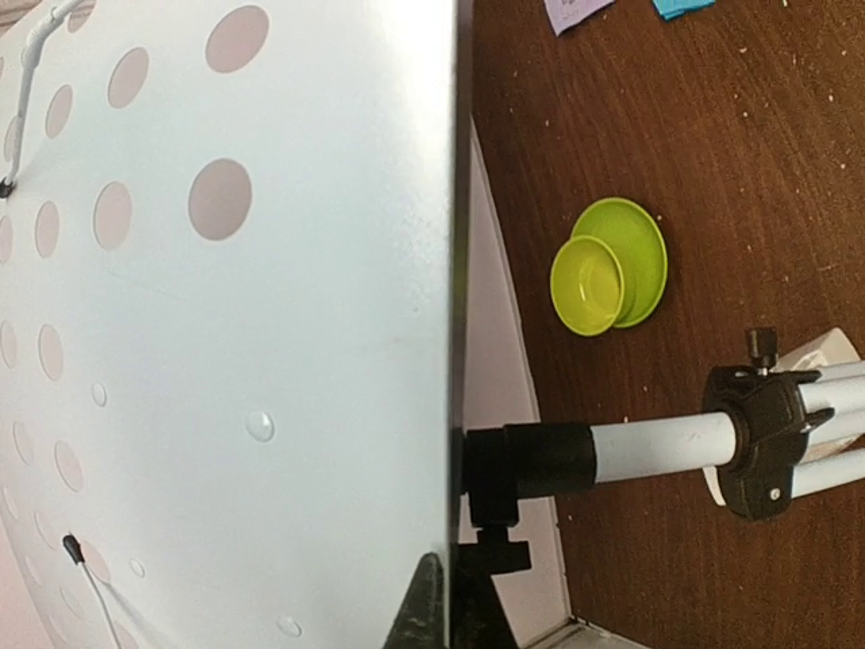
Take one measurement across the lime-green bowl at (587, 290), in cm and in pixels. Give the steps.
Physical span ≈ 11.5 cm
Edges: (587, 235), (587, 335)
Span in pixels = 335 − 235 = 100 px
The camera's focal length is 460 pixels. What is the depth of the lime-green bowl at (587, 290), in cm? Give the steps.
Depth = focal length × physical span / span in pixels = 460 × 11.5 / 100 = 52.9 cm
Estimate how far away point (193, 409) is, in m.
0.103
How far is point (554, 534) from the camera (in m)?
0.716
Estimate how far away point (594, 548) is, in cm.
61.5
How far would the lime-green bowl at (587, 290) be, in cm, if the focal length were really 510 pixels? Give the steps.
Depth = focal length × physical span / span in pixels = 510 × 11.5 / 100 = 58.6 cm
